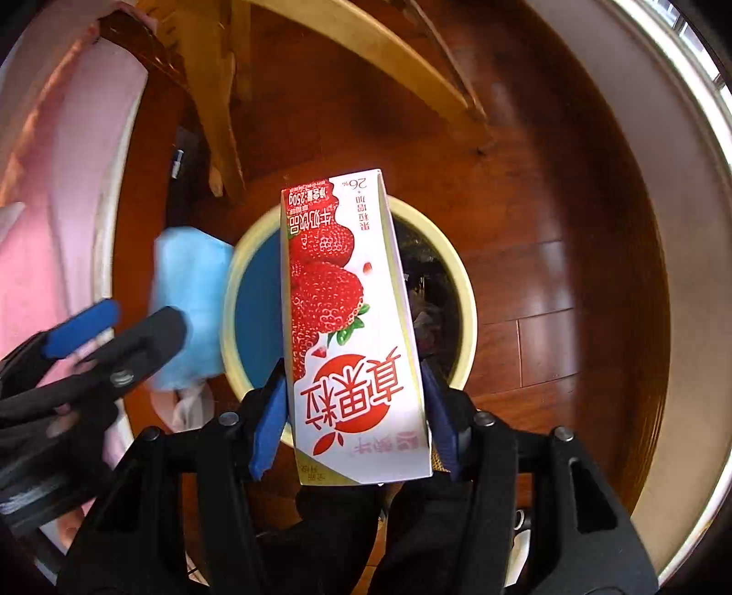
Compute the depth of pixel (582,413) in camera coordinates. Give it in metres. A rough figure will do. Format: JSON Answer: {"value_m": 0.39}
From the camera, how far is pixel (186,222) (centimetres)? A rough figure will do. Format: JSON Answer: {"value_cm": 61}
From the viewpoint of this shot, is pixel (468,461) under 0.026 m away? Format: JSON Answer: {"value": false}
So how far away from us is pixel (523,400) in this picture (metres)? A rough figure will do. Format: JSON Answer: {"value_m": 0.42}
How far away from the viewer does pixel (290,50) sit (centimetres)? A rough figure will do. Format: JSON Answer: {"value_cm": 57}
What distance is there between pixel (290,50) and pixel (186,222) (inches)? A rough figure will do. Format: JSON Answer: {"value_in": 22}
